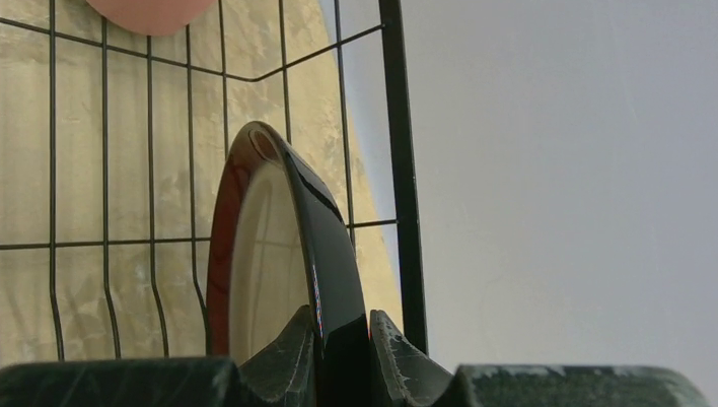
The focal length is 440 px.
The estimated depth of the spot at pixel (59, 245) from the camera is 9.7 in.
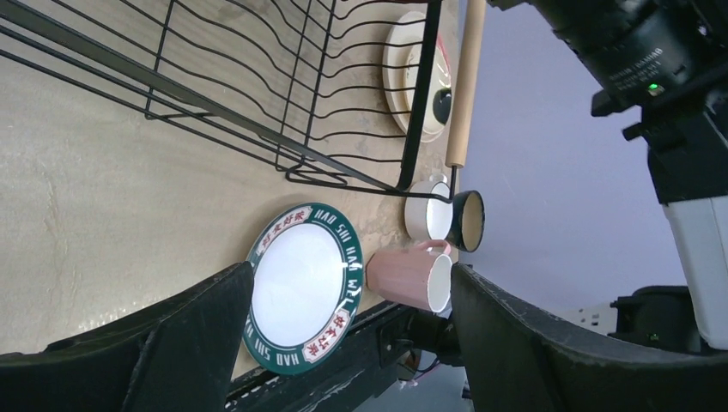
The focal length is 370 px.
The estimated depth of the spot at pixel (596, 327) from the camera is 16.5 in.
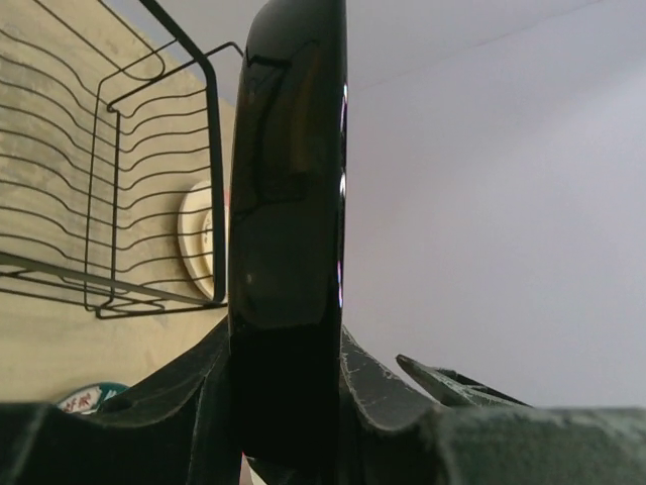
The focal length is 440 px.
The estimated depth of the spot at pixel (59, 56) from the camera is 19.9 in.
